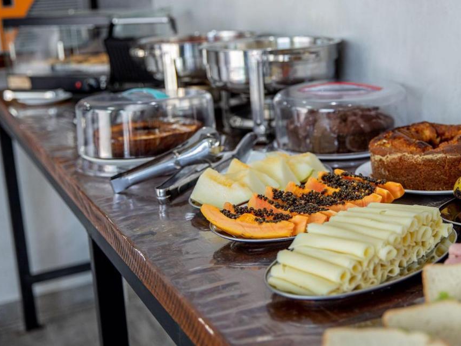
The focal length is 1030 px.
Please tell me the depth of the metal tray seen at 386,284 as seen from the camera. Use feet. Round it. ~4 feet
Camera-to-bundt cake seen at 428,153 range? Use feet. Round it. ~6 feet
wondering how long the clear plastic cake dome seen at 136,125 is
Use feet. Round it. ~1 foot
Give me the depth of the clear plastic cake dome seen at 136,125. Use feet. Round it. ~7 feet
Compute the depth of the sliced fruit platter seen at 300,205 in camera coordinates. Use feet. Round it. ~5 feet
